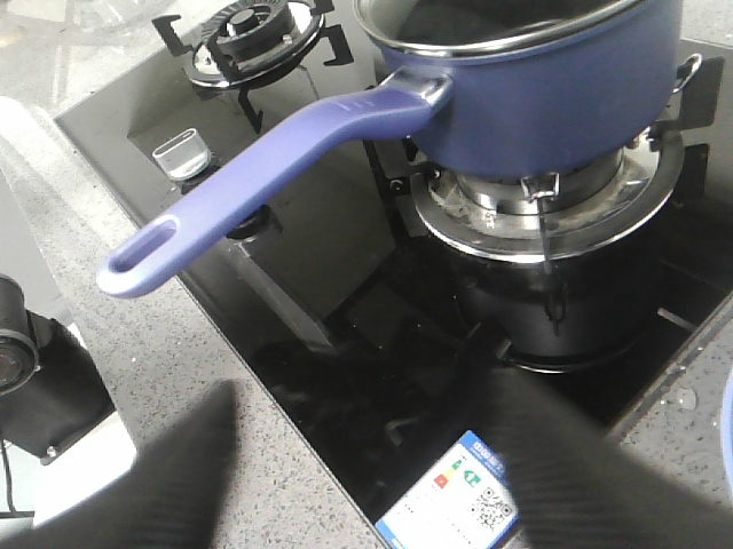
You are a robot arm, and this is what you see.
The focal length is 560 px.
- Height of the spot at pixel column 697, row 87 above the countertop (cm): 5.0
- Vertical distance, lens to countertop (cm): 27.9
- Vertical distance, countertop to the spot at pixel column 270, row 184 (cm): 18.2
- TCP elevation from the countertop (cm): 17.5
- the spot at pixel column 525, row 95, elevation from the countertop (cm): 12.0
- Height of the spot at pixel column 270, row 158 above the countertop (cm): 18.2
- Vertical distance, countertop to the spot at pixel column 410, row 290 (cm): 0.0
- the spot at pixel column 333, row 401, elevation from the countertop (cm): 0.0
